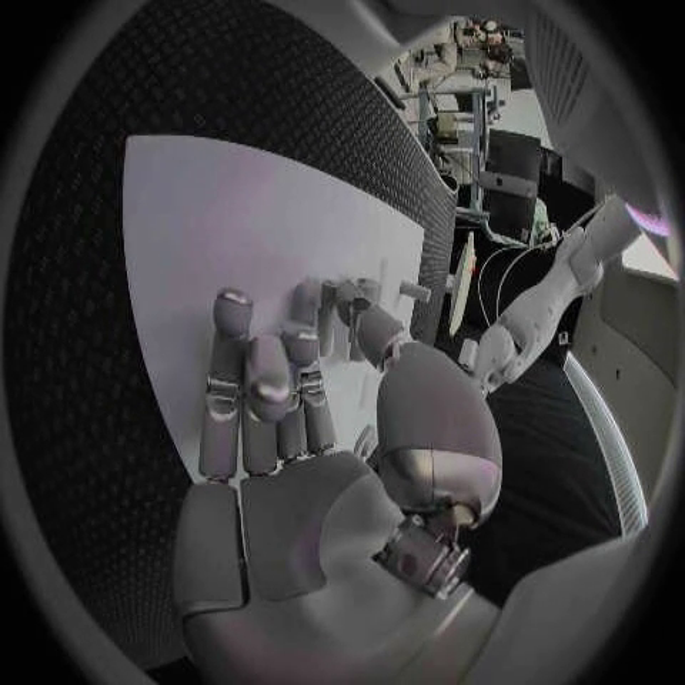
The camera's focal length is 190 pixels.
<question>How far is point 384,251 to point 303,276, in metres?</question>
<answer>About 0.123 m apart.</answer>
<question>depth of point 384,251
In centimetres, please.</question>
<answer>Approximately 21.5 cm.</answer>
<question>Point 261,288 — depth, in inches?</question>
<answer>Depth: 4.5 in.</answer>
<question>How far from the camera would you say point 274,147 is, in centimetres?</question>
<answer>Looks like 9.2 cm.</answer>
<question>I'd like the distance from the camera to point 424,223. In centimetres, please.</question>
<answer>31.6 cm or so.</answer>
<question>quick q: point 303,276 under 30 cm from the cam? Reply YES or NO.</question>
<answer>YES</answer>
